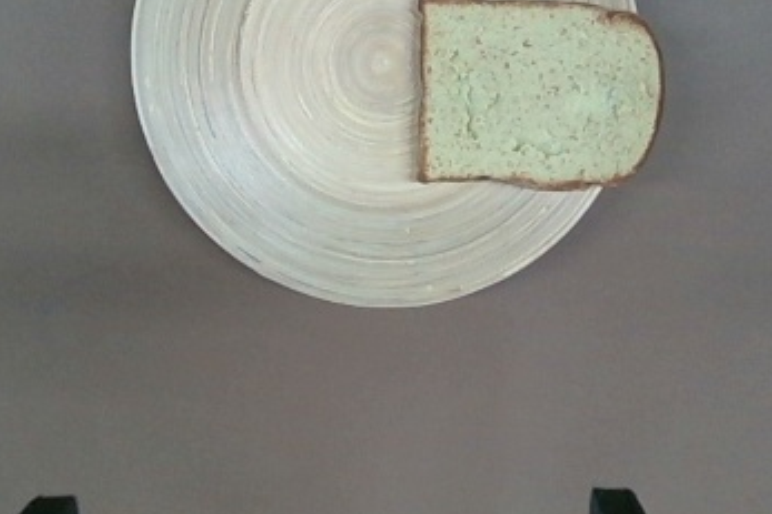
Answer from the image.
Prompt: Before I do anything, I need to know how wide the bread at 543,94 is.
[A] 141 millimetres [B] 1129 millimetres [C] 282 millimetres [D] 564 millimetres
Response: A

